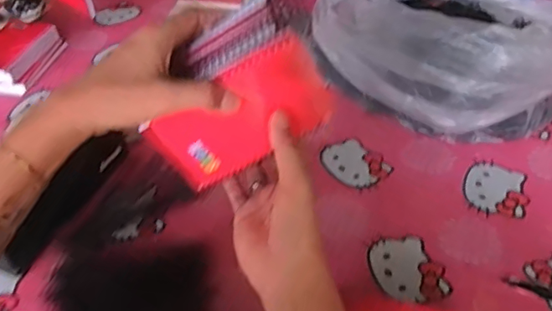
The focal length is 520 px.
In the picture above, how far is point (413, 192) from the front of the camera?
2.106 ft

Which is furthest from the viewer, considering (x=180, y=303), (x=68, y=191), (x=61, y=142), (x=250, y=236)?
(x=68, y=191)

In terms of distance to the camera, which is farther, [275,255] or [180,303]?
[180,303]

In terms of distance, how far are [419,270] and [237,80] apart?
310 mm

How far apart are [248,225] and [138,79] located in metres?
0.14

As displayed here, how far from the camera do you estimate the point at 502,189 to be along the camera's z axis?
2.084 ft

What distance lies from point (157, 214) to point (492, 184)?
40.6cm

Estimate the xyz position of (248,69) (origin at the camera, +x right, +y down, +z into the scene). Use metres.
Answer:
(-0.020, -0.064, 0.385)

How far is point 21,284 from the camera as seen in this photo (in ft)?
1.88

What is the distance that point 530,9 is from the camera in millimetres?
758

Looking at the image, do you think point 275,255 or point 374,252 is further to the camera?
point 374,252

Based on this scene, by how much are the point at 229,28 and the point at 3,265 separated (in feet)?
1.19

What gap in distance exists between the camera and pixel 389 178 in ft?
2.16

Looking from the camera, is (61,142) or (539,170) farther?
(539,170)

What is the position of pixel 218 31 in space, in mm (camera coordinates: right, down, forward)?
(-47, -102, 425)

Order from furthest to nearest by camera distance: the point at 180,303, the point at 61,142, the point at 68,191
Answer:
the point at 68,191, the point at 180,303, the point at 61,142

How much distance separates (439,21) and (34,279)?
0.55 m

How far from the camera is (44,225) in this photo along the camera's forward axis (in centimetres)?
60.0

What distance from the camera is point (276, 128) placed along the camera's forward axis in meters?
0.40

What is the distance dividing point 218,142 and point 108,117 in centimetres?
8.7

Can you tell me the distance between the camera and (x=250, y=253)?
1.333ft

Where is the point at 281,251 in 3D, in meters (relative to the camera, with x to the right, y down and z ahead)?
(0.004, 0.068, 0.387)

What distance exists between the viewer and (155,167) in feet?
2.22
